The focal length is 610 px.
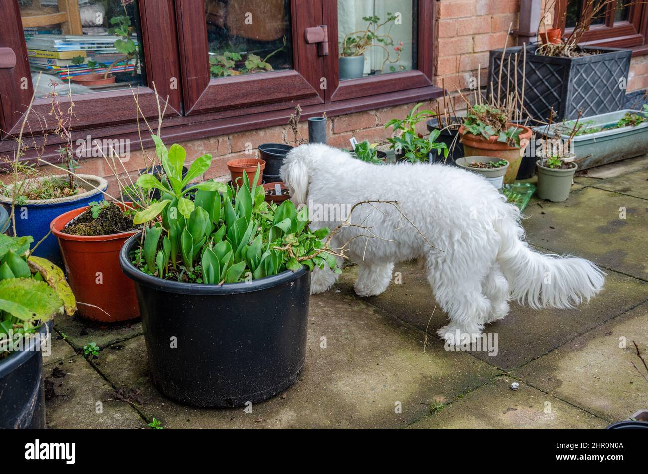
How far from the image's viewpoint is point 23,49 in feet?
12.8

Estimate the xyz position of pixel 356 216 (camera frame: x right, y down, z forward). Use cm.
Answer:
(18, -12, 337)

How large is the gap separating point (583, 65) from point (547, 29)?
921 millimetres

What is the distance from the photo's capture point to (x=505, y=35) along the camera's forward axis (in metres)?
6.27

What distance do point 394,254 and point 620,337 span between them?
1.31m

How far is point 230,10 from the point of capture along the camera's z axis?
15.7ft

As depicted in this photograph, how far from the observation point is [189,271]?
267 centimetres

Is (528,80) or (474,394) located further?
(528,80)

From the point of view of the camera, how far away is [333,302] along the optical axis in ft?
12.4

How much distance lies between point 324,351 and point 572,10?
5.75 metres

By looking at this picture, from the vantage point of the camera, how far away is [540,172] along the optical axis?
5160 millimetres

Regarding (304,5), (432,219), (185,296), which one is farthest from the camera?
(304,5)

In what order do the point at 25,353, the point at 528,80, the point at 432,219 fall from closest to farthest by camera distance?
the point at 25,353, the point at 432,219, the point at 528,80

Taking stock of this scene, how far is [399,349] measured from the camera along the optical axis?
3273 millimetres

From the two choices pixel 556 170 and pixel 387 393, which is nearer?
pixel 387 393

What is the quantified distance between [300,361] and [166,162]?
112cm

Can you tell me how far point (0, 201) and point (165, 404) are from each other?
1674 millimetres

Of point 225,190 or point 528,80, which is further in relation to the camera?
point 528,80

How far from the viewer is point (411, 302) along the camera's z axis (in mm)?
3781

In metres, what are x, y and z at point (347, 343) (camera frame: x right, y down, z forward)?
(0.13, 0.58, 3.32)

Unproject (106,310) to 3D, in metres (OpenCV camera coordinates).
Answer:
(-1.21, 0.41, 3.39)

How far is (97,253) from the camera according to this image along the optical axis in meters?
3.26

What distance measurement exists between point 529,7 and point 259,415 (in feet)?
16.8
